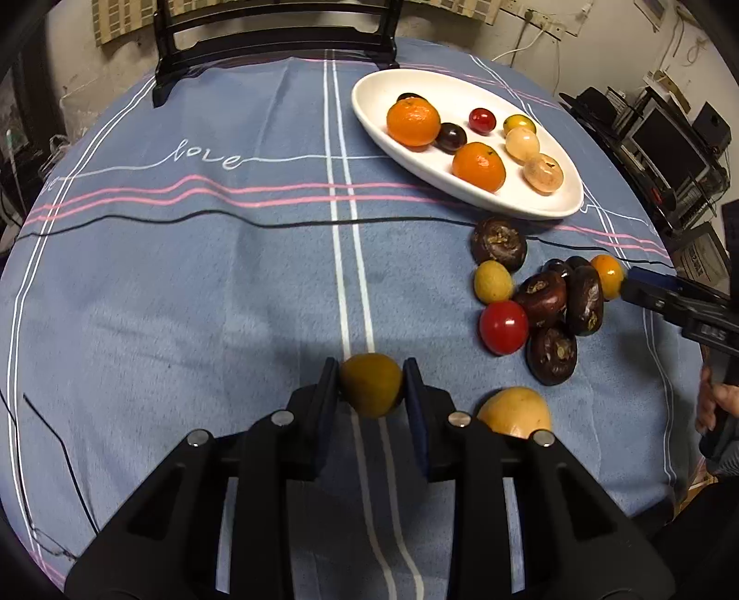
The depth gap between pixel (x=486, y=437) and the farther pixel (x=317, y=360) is 0.078 m.
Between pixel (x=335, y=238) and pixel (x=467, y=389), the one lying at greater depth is pixel (x=335, y=238).
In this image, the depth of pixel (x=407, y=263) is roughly 0.180 m.
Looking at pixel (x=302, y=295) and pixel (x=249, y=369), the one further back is pixel (x=302, y=295).
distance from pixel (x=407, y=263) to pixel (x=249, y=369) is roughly 0.114 m
